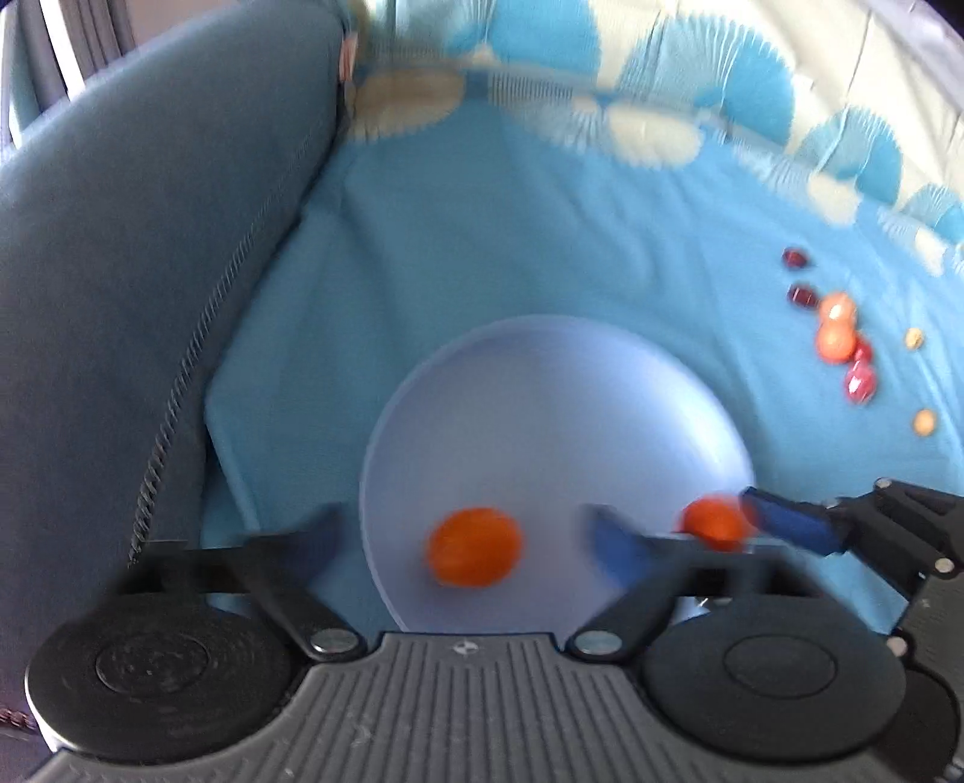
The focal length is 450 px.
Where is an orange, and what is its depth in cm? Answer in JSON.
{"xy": [475, 547], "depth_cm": 17.6}
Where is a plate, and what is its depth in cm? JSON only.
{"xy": [543, 374], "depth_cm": 24.0}
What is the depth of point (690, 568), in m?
0.081
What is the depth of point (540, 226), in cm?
32.7
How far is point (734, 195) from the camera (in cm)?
38.7
